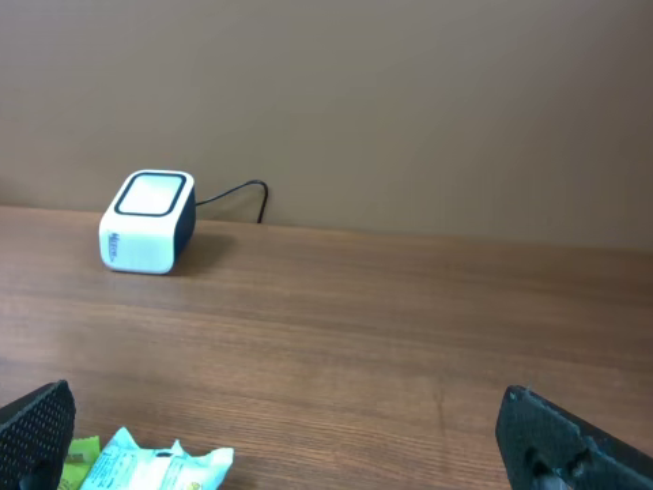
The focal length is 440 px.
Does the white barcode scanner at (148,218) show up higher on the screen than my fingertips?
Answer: yes
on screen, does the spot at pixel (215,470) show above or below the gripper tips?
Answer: below
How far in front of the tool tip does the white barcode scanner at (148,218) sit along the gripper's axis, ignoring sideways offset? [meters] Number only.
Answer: 0.386
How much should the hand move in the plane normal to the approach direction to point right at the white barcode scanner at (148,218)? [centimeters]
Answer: left: 15.5; down: 10.7
